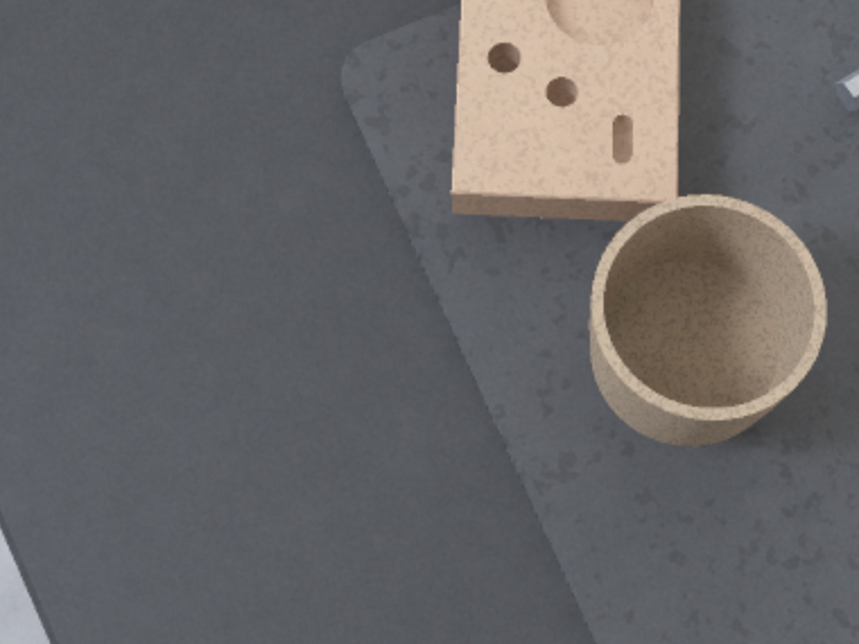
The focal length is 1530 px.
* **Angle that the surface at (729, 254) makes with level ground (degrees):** 86°
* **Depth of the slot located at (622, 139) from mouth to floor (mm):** 3 mm
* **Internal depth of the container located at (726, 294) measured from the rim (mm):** 30 mm
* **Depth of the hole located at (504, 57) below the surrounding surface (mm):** 8 mm
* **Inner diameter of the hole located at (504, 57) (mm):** 8 mm
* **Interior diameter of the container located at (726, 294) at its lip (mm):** 43 mm
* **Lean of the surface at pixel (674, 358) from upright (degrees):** 90°
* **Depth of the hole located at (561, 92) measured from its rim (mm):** 7 mm
